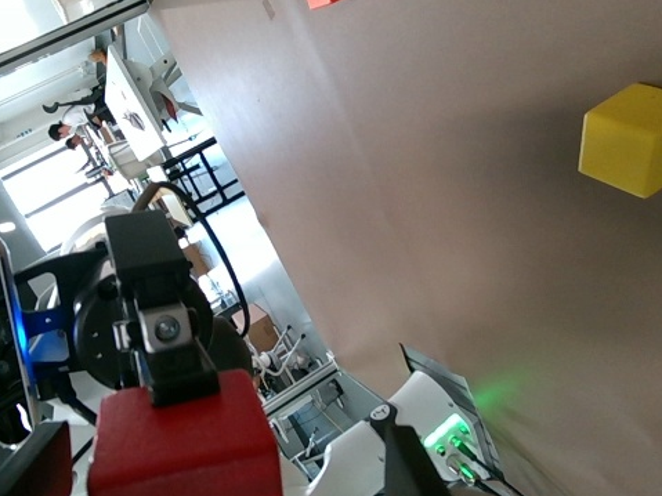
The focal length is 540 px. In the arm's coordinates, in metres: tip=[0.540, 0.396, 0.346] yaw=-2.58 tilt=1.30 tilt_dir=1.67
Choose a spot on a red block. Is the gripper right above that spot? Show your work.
Red block: pixel (184, 481)
Spot straight below the gripper: (233, 437)
Error right in the image ≈ 0.003 m
Error up in the image ≈ 0.007 m (measured in the arm's xy plane; from this camera angle, the point appears below the landing spot)
Image right, in the arm's axes = (cos(yaw), sin(yaw)) = (cos(-2.58), sin(-2.58)) = (-0.846, -0.533)
Image up, in the arm's axes = (-sin(yaw), cos(yaw)) = (0.533, -0.846)
Move = error right * image right + error up * image up = 0.003 * (-0.846, -0.533) + 0.007 * (0.533, -0.846) = (0.001, -0.008) m
Goal = tip + move = (0.540, 0.396) + (0.001, -0.008) = (0.541, 0.388) m
Distance to move = sqrt(0.001^2 + (-0.008)^2) = 0.008 m
Lined up (within 0.02 m)? 0.008 < 0.02, so yes
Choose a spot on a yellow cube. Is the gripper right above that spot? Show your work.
Yellow cube: pixel (641, 136)
Spot straight below the gripper: (233, 437)
Error right in the image ≈ -0.019 m (measured in the arm's xy plane; from this camera angle, the point appears right of the landing spot)
Error up in the image ≈ -0.091 m (measured in the arm's xy plane; from this camera angle, the point appears above the landing spot)
Image right, in the arm's axes = (cos(yaw), sin(yaw)) = (cos(-2.58), sin(-2.58)) = (-0.846, -0.533)
Image up, in the arm's axes = (-sin(yaw), cos(yaw)) = (0.533, -0.846)
Move = error right * image right + error up * image up = -0.019 * (-0.846, -0.533) + (-0.091) * (0.533, -0.846) = (-0.032, 0.087) m
Goal = tip + move = (0.540, 0.396) + (-0.032, 0.087) = (0.508, 0.483) m
Distance to move = sqrt((-0.032)^2 + 0.087^2) = 0.093 m
Lined up (within 0.02 m)? 0.093 >= 0.02, so no
